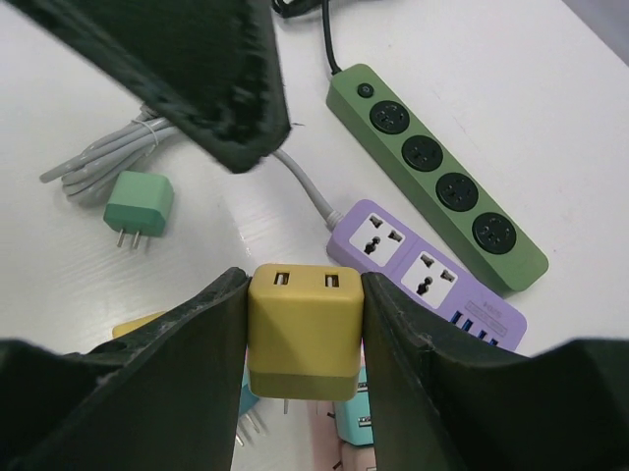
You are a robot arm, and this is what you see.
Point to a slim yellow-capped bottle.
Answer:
No slim yellow-capped bottle in view.
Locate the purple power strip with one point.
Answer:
<423, 270>
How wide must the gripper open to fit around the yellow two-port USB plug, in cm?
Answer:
3.6
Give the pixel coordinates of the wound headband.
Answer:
Wound headband not found.
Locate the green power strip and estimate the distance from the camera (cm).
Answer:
<437, 167>, 32.9 centimeters
